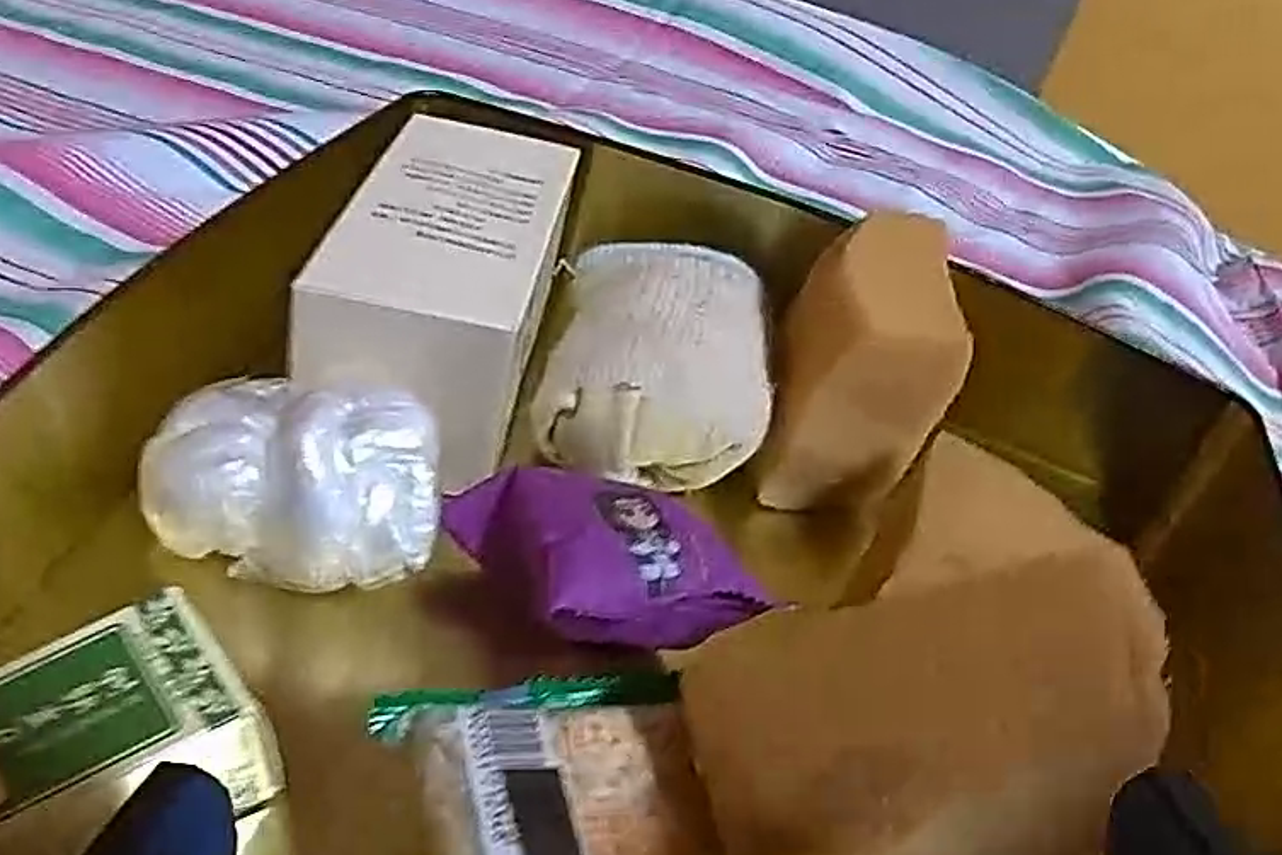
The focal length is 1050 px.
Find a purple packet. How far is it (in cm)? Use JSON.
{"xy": [608, 550], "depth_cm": 19.7}
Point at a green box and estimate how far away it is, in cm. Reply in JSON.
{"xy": [46, 755], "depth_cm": 13.7}
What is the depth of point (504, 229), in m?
0.245
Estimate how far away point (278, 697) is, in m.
0.192
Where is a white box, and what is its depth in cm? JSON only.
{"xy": [438, 278], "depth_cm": 22.4}
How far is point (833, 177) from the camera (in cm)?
42.5
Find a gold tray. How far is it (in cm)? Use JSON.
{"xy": [1272, 499], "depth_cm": 25.1}
